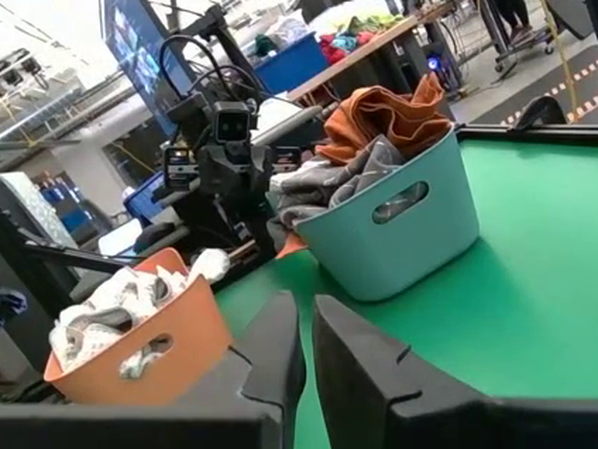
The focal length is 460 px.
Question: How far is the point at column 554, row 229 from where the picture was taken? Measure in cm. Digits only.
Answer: 43.4

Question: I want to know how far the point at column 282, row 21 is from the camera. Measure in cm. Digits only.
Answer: 306.3

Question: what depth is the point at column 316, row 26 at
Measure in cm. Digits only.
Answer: 309.2

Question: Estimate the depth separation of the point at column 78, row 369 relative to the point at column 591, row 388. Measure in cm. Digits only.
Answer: 8.3

